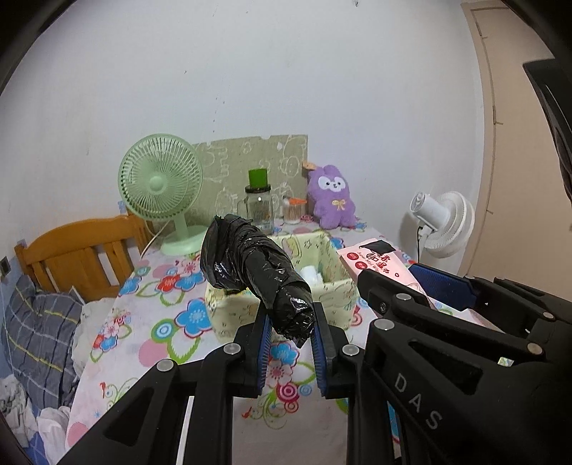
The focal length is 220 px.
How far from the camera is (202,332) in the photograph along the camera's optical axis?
31.7cm

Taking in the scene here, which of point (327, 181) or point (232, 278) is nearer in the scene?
point (232, 278)

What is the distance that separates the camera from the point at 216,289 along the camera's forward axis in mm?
276

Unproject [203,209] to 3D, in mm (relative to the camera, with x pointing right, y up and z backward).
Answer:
(-282, 137, -691)

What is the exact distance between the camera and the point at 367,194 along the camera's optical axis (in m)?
0.799

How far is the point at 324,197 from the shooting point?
64.5 centimetres

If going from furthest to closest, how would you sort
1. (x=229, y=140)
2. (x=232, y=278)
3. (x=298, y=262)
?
(x=229, y=140), (x=298, y=262), (x=232, y=278)

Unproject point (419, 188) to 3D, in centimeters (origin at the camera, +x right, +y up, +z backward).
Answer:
(58.8, 27.6, -83.7)

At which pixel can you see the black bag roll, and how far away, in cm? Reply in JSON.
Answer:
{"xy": [256, 267], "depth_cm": 10.7}

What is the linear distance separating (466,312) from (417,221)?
2.360ft

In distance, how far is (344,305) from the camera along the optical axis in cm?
28.4

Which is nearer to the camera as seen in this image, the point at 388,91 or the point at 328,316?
the point at 328,316

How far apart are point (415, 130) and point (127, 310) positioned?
3.656 ft

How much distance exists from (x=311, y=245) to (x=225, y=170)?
429mm

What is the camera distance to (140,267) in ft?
1.637

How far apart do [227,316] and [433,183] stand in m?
1.042

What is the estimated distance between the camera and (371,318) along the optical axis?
0.332 meters

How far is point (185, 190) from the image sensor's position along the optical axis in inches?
17.88
